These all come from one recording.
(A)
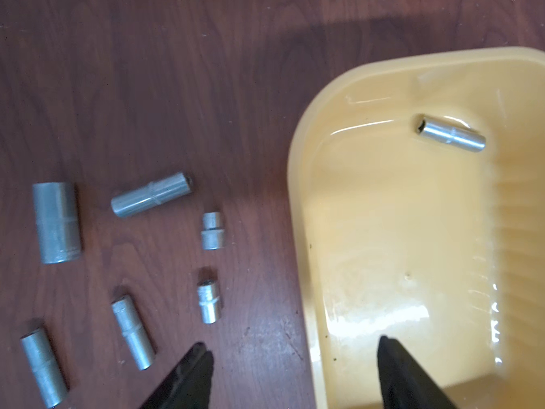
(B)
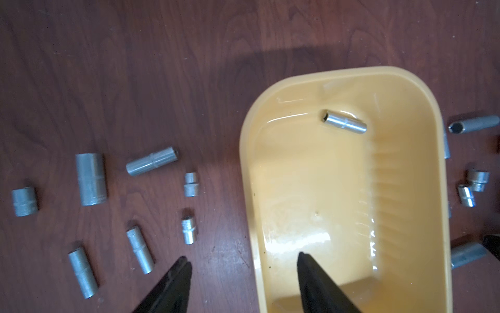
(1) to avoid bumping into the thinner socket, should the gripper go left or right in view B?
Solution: right
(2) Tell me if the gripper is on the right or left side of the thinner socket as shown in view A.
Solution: right
